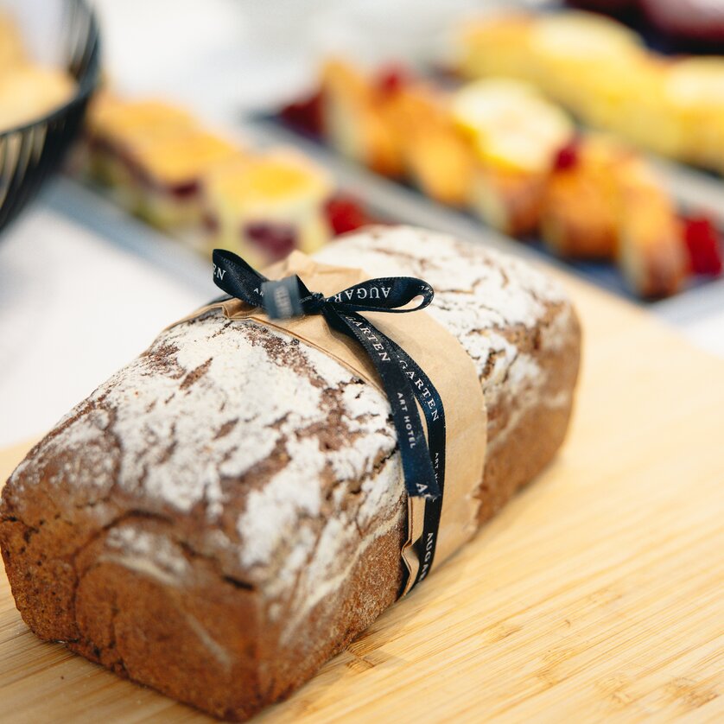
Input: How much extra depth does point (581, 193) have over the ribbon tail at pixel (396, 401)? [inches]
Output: 10.5
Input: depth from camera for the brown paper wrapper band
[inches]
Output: 20.1
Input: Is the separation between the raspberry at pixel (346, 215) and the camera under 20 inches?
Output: no
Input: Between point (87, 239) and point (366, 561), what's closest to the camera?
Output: point (366, 561)
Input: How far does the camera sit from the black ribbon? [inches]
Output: 19.7
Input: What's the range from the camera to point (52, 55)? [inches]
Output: 33.8
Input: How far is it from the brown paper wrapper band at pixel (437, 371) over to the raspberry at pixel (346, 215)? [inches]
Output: 10.1
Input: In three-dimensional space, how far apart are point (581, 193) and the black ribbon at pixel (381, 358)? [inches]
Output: 11.5
